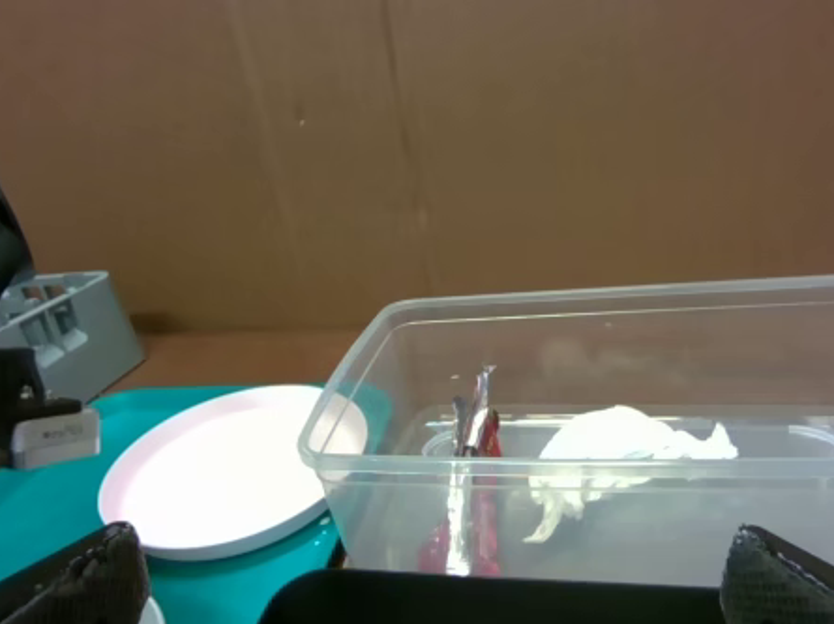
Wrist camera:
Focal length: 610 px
[request] Can you see if the plate located at x=214, y=488 is left of the fingertips? True or false?
[reply] True.
[request] Give the along-axis distance from the fingertip plane to the plate located at x=214, y=488.
[reply] 26.4cm.
